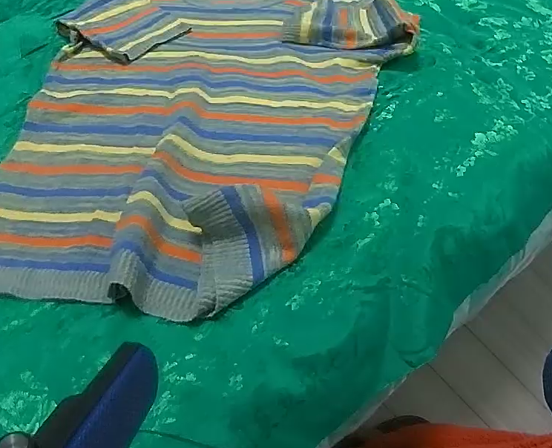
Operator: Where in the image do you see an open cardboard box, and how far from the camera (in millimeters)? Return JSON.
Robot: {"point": null, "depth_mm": null}
Operator: Could you check which is nearer to the camera, pixel (33,76) or pixel (105,326)? Return JSON.
Robot: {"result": "pixel (105,326)"}
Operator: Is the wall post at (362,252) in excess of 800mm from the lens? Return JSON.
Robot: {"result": null}
Operator: Locate a green bedspread with one point. Return JSON.
Robot: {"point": [490, 90]}
Operator: From this vantage point, how far off is pixel (341,400) in millimeters? Return JSON.
Robot: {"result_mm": 307}
